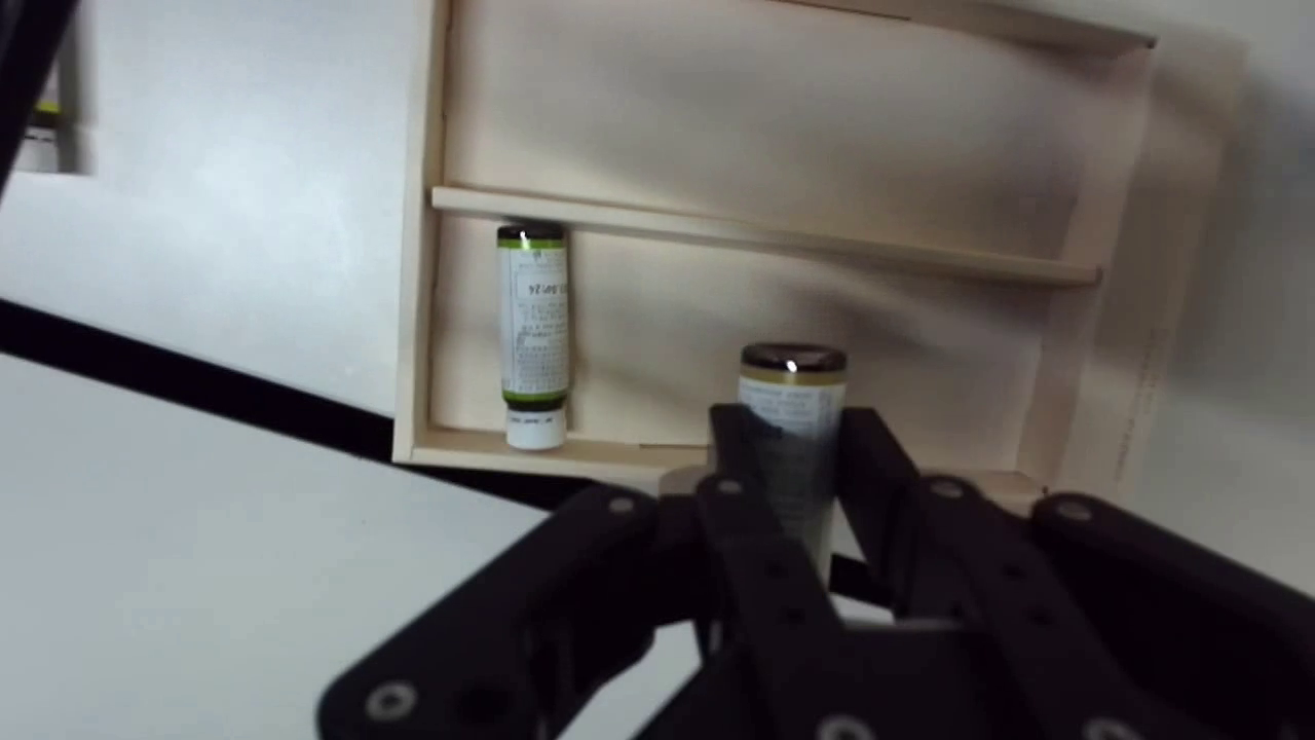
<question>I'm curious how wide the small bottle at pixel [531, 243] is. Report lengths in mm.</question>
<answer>23 mm.</answer>
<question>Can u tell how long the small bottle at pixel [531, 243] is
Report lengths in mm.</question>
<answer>81 mm.</answer>
